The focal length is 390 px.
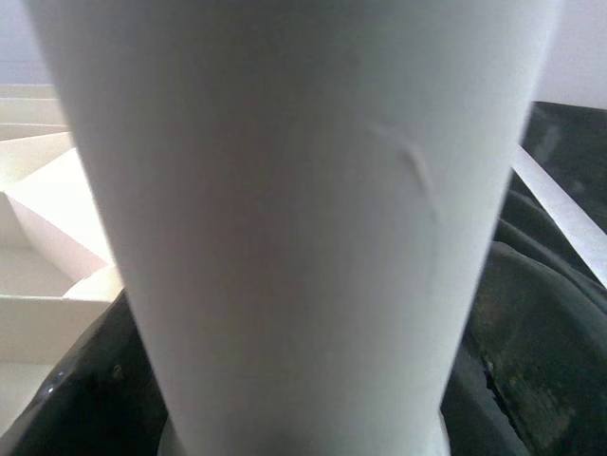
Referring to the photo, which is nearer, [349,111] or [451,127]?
[349,111]

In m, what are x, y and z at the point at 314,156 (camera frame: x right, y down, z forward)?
(0.002, -0.008, 0.049)

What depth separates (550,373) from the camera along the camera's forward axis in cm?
6.2

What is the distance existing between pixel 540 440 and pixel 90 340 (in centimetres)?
7.5

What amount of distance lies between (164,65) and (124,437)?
5.8 cm

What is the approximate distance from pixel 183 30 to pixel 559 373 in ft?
0.240

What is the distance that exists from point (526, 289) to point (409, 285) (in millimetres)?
25

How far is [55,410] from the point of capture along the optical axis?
55 millimetres

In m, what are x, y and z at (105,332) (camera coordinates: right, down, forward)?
(-0.033, 0.019, 0.065)

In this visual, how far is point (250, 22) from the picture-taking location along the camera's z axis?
0.143 ft

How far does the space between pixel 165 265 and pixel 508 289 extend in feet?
0.203

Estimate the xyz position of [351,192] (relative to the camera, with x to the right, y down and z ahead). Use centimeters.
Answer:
(0.7, -0.4, 5.2)

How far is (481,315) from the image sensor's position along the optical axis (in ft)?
0.255

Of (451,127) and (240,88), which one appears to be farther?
(451,127)

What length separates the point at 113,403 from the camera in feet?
0.200

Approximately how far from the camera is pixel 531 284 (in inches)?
2.69

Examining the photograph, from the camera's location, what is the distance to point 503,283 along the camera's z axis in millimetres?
74

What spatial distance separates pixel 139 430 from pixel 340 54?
6.6 centimetres

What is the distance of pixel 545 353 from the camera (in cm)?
6.3

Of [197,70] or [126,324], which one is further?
[126,324]

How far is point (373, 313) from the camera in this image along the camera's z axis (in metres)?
0.060
